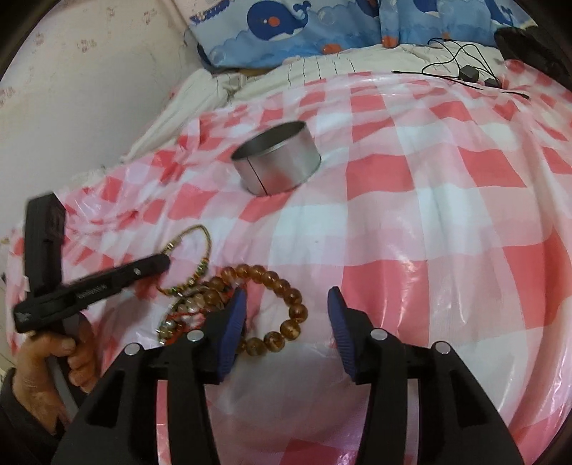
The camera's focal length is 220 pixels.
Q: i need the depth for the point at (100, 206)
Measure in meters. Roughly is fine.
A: Roughly 0.37 meters from the viewpoint.
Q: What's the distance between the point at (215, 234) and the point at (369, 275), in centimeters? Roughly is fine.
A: It comes to 15 centimeters.
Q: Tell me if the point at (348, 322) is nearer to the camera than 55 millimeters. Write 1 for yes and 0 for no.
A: 0
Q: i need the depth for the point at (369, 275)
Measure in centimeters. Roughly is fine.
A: 12 centimeters.
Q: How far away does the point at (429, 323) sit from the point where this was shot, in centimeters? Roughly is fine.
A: Its depth is about 9 centimeters.
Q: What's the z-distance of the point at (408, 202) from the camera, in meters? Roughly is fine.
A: About 0.14 meters from the camera.
